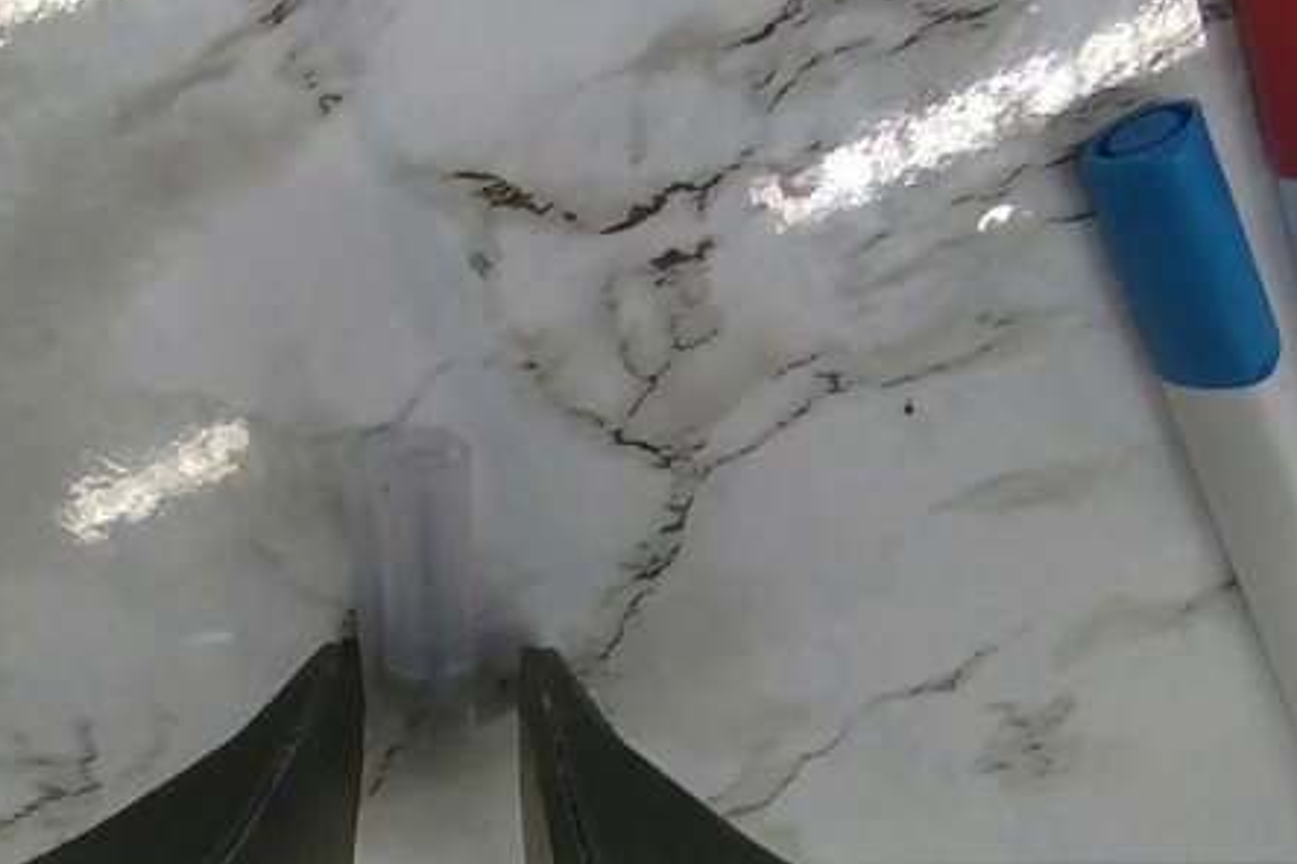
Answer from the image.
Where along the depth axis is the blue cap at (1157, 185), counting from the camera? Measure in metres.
~0.116 m
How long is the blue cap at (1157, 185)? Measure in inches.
~1.3 in
